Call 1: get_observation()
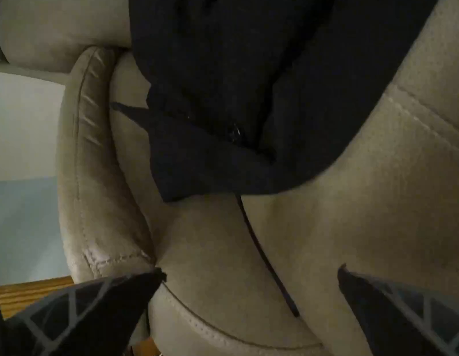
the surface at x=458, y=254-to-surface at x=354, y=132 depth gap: 2.8cm
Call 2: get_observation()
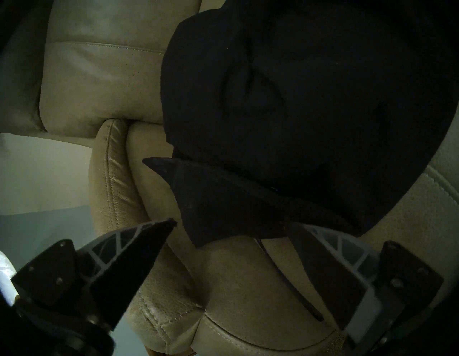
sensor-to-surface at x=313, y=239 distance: 8.6cm
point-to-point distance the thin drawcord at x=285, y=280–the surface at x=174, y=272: 11.1cm
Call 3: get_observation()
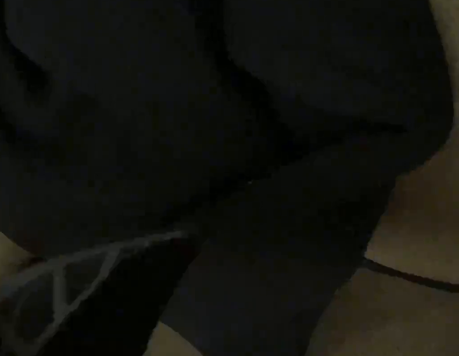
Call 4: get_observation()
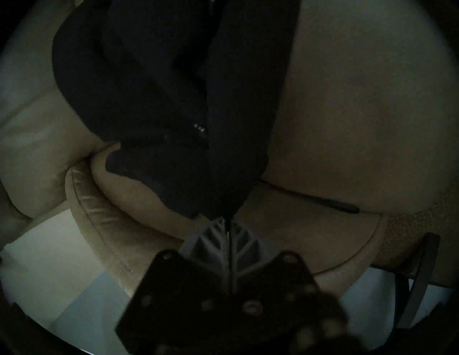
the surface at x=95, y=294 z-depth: 92.2cm
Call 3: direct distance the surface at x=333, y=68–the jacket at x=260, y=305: 10.0cm
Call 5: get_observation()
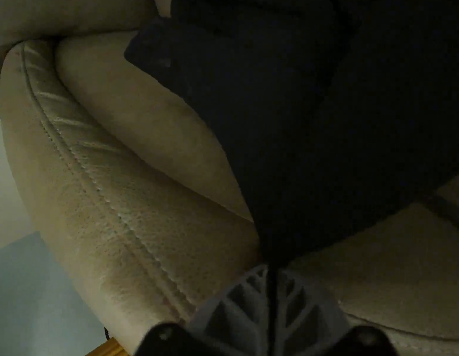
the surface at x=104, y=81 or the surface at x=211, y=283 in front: the surface at x=211, y=283
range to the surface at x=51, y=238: 16.3cm
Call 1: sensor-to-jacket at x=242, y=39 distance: 13.6cm
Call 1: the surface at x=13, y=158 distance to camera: 119.4cm
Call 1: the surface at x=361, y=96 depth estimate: 11.3cm
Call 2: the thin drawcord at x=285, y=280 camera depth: 16.7cm
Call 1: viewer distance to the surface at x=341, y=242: 13.9cm
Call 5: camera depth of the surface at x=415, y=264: 12.0cm
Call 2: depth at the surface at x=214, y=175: 14.1cm
